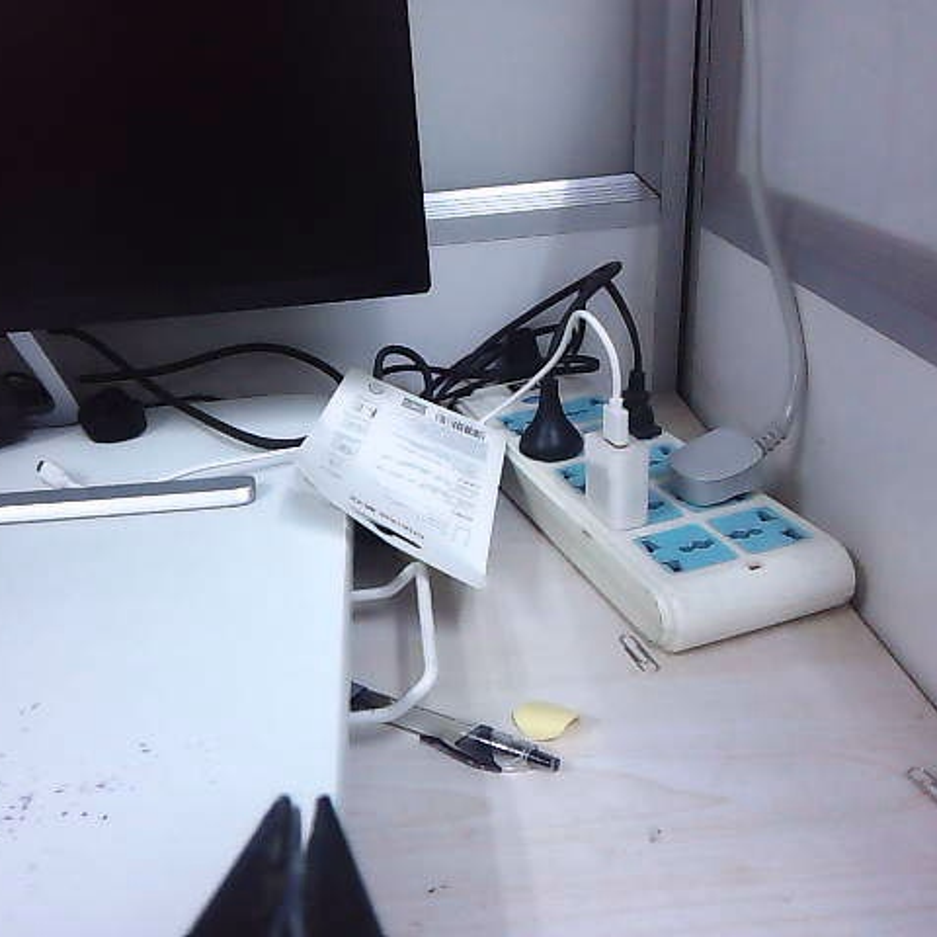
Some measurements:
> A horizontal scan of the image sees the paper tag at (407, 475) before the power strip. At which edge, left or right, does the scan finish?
Right.
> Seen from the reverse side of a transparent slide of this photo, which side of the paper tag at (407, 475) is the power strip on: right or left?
Left.
